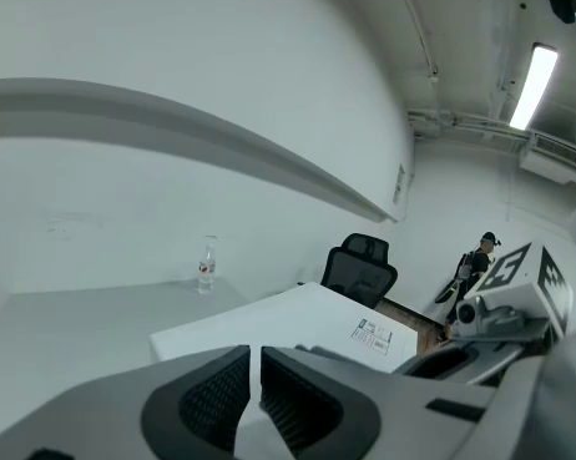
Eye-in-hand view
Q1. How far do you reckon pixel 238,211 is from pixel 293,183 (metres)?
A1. 0.439 m or so.

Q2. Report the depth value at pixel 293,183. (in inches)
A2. About 48.2 in from the camera.

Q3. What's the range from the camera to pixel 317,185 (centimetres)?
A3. I'd say 141.6 cm.

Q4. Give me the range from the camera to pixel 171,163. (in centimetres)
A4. The depth is 66.6 cm.

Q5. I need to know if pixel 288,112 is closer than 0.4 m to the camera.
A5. no

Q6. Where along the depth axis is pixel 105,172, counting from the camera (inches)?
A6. Around 19.0 in.

